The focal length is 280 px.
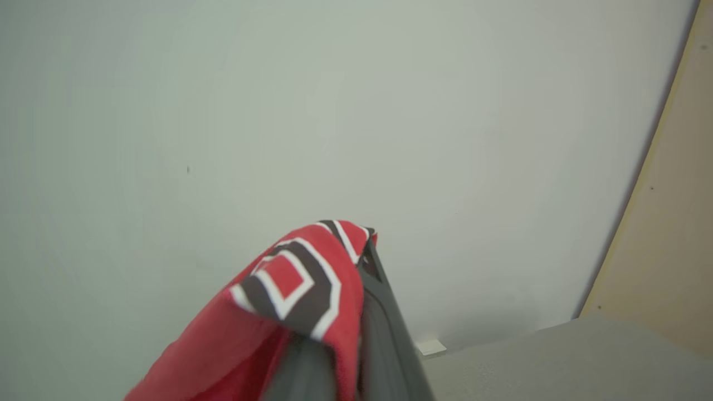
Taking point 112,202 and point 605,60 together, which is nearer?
point 112,202

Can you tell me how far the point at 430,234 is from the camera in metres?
0.611

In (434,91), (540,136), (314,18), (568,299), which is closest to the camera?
(314,18)

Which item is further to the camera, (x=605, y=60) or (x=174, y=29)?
(x=605, y=60)

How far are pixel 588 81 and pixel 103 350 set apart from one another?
1.101 m

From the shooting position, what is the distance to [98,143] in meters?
0.363

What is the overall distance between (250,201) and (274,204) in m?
0.038

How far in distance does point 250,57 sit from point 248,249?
30.7 cm

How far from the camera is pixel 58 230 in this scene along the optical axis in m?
0.374

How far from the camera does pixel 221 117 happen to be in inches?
16.06

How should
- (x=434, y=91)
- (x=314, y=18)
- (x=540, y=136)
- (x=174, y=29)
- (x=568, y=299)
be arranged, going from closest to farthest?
(x=174, y=29) → (x=314, y=18) → (x=434, y=91) → (x=540, y=136) → (x=568, y=299)

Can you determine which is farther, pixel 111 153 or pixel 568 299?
pixel 568 299

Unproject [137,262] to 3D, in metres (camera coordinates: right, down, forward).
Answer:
(-0.347, 0.064, 0.425)

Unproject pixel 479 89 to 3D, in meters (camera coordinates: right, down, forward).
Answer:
(0.246, -0.263, 0.536)

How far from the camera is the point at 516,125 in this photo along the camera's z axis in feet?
1.896

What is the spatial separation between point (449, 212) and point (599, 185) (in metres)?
0.463

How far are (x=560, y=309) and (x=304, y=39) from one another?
103.3 centimetres

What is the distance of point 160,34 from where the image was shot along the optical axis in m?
0.353

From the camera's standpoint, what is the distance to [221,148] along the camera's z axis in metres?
0.420

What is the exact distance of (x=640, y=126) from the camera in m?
0.665

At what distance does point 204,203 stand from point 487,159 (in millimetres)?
562

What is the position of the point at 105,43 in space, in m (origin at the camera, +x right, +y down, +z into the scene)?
(-0.325, -0.233, 0.334)

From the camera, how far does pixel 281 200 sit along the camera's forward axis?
1.559ft
